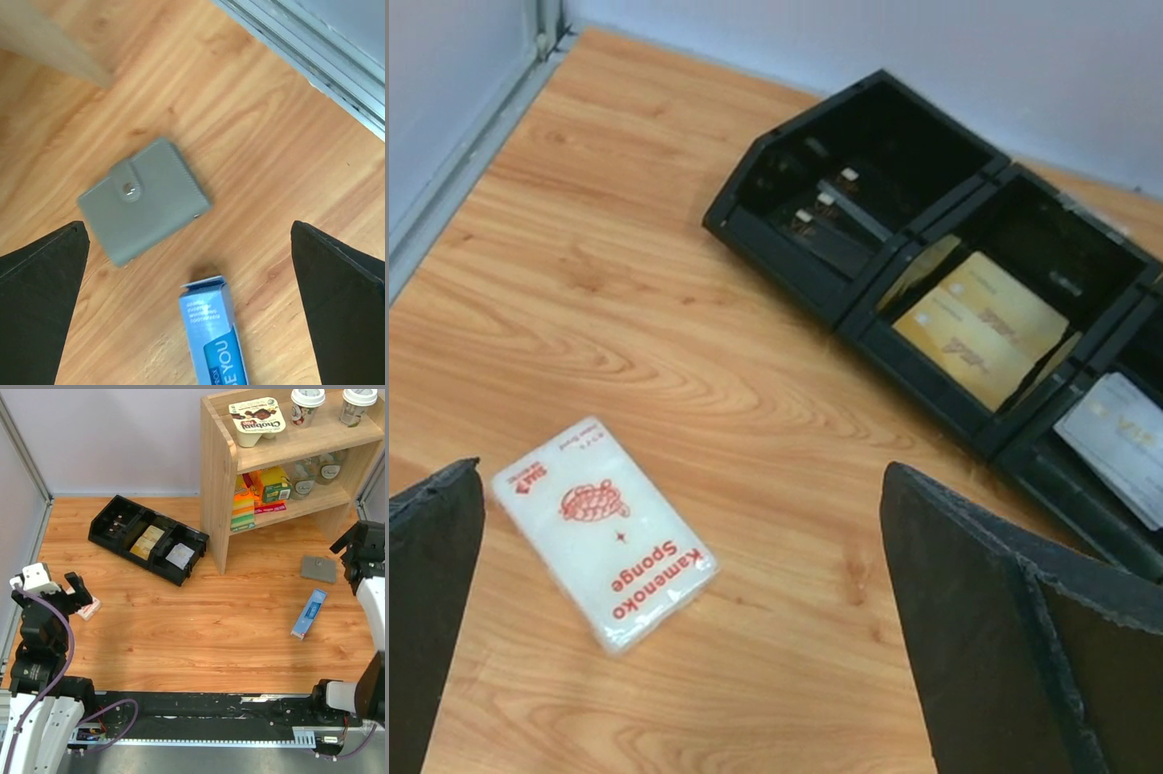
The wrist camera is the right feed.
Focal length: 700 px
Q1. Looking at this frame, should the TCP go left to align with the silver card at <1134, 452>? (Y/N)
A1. N

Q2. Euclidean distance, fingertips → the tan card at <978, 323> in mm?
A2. 401

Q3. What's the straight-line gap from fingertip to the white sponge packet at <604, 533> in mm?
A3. 216

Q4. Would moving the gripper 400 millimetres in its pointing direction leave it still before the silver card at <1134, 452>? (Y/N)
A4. N

